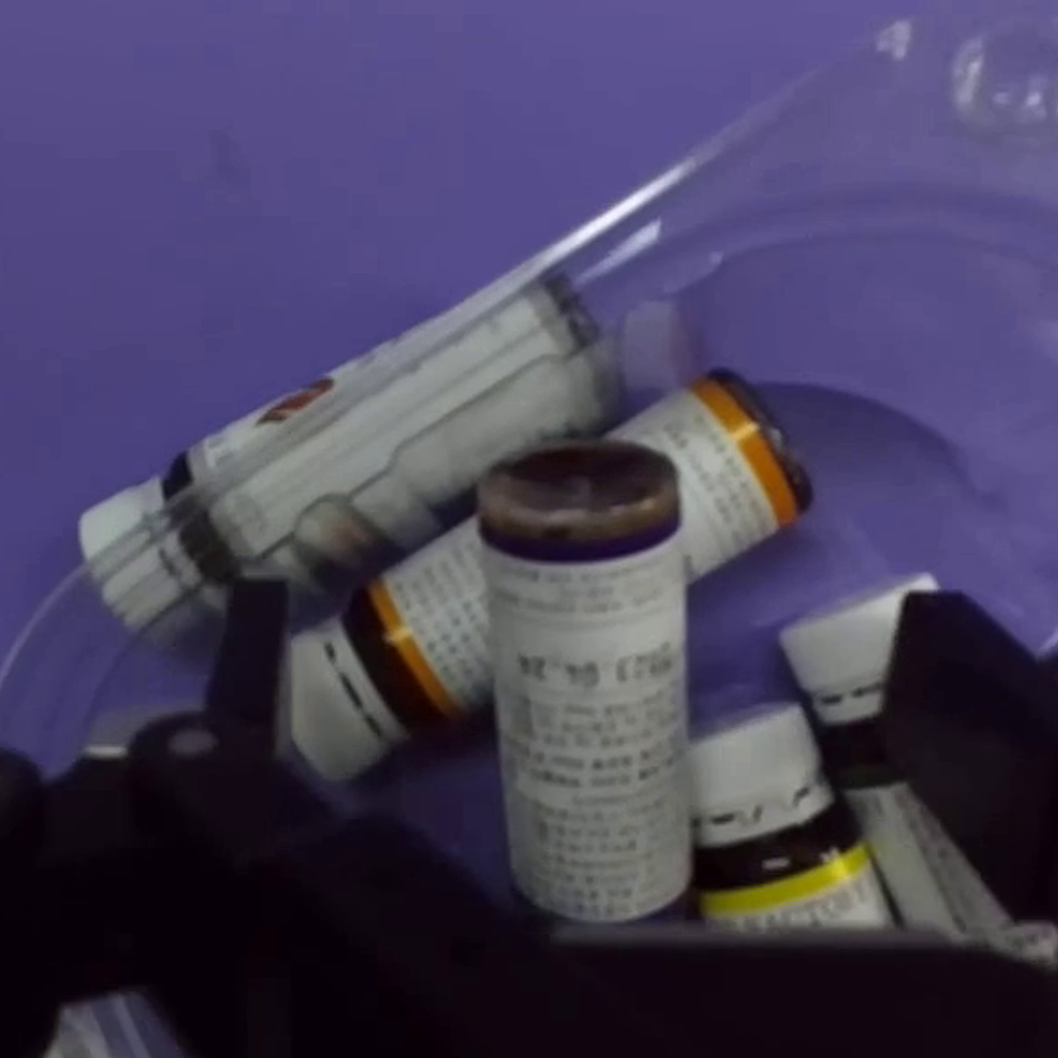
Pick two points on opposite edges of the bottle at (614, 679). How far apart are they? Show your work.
Physical span ≈ 2.2 cm
Endpoints: (498, 689), (684, 674)
Span in the image = √((684 − 498)² + (689 − 674)²) = 187 px
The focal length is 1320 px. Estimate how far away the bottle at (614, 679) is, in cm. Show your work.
Distance from the camera = focal length × physical span ÷ span in the image = 1320 × 2.2 ÷ 187 = 15.5 cm
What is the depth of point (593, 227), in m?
0.203
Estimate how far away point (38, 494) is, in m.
0.212
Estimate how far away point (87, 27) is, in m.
0.216
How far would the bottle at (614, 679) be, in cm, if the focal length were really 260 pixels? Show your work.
Distance from the camera = focal length × physical span ÷ span in the image = 260 × 2.2 ÷ 187 = 3.1 cm
